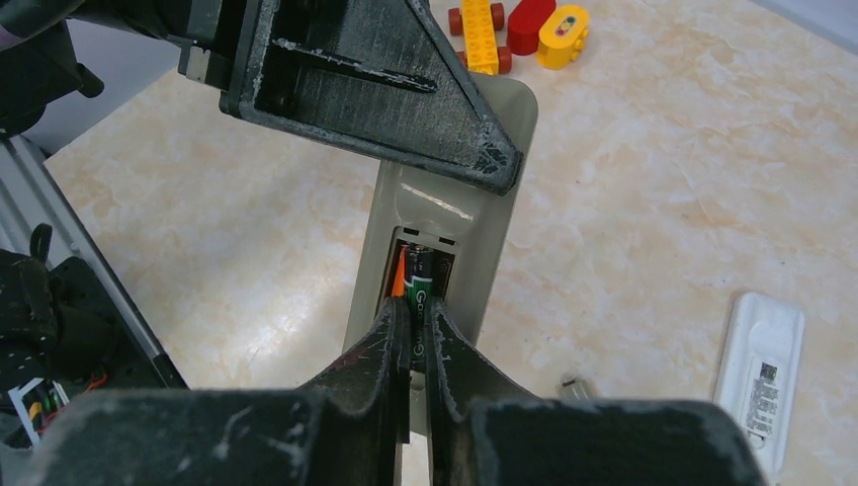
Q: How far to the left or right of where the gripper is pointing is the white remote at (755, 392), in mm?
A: Right: 249 millimeters
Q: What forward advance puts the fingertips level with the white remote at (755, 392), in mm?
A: 45 millimeters
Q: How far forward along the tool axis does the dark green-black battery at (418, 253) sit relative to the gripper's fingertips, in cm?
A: 1.3 centimeters
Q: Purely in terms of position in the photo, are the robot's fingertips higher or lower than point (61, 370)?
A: Higher
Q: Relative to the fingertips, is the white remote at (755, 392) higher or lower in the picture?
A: Lower
